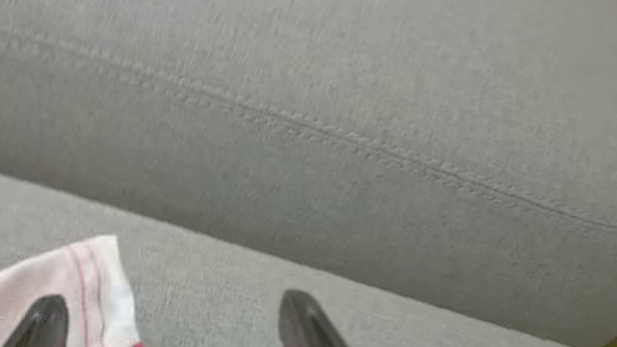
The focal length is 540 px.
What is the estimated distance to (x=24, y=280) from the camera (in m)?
0.130

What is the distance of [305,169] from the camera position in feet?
1.055

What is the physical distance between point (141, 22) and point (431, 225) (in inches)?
8.00

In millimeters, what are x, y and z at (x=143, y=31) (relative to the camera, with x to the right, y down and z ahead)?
(-92, -81, 306)

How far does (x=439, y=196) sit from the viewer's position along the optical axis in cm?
33.6

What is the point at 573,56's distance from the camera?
1.395 ft

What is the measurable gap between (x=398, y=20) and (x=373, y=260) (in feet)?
0.478

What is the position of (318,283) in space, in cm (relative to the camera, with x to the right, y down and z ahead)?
(0.5, 4.4, 21.8)

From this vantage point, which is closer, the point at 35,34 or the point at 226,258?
the point at 226,258

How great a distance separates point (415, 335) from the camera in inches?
8.37

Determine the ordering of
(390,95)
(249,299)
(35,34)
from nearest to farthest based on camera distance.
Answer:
(249,299) < (35,34) < (390,95)

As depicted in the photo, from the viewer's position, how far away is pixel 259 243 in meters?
0.334

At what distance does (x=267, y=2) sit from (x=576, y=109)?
20.0 centimetres

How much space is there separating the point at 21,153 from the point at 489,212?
0.913ft

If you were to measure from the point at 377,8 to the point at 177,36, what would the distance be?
0.413 ft

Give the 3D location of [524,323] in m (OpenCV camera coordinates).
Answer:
(0.134, 0.097, 0.372)

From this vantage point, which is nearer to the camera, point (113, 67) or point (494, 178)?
point (113, 67)

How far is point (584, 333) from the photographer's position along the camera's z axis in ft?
1.284

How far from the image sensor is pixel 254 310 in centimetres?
18.7

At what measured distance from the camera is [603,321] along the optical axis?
0.391 meters

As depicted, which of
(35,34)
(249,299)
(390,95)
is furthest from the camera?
(390,95)

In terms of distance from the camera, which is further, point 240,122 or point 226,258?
point 240,122

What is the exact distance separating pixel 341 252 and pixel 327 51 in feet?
0.384
